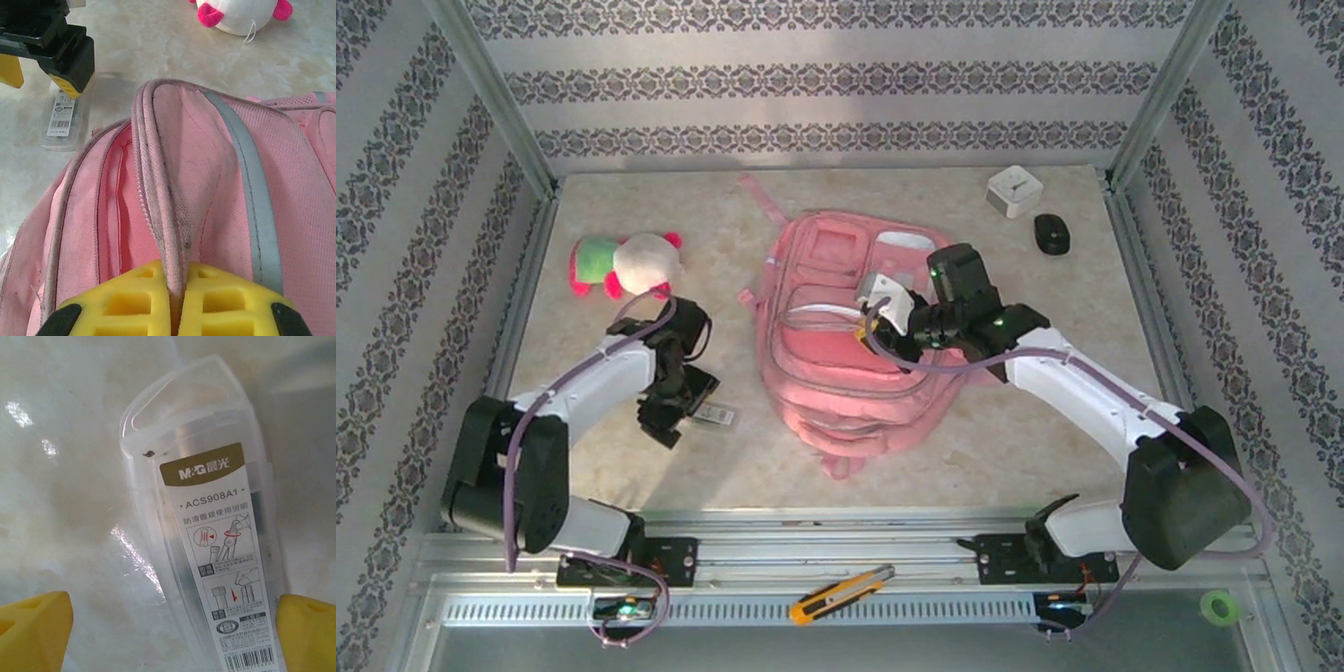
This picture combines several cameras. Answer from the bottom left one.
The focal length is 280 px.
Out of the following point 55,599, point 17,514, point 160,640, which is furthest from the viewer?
point 160,640

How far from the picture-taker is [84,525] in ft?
0.36

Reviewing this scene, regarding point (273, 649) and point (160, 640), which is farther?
point (160, 640)

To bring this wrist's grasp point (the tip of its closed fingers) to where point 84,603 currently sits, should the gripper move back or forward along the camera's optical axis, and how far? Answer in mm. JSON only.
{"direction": "forward", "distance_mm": 34}

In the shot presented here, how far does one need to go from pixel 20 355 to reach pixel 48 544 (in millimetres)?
69

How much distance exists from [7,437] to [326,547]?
13.1cm

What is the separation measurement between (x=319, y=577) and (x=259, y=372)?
0.09 metres

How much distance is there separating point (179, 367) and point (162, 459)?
0.03 m

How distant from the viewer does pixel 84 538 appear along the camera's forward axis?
112mm

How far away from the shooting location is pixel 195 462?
0.270 feet

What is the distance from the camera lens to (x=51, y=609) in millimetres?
81

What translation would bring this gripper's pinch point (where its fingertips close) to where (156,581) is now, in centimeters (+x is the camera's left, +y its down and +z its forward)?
(0.7, -0.1, 2.9)

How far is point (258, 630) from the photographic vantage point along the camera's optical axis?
0.362 ft

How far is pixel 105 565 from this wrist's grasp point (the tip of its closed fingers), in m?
0.04

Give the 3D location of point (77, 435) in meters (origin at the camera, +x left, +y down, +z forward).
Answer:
(0.031, -0.023, 0.094)

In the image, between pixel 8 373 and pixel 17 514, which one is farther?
pixel 17 514

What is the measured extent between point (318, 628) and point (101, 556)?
82mm

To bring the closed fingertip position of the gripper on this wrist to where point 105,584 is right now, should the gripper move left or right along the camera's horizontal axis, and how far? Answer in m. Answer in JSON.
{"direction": "left", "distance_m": 0.030}

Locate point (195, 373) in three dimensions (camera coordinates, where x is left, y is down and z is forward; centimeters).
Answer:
(-0.9, -4.1, 8.6)

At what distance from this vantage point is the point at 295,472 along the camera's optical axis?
0.10 metres

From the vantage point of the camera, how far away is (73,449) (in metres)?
0.10

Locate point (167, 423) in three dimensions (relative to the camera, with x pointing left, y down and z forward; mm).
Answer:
(0, -27, 92)

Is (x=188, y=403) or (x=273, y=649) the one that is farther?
(x=273, y=649)

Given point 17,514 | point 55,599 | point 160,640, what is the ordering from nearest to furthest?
point 55,599 → point 17,514 → point 160,640

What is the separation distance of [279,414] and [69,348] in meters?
0.07

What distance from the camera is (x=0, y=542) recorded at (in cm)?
11.3

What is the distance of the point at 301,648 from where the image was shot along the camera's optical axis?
0.249 ft
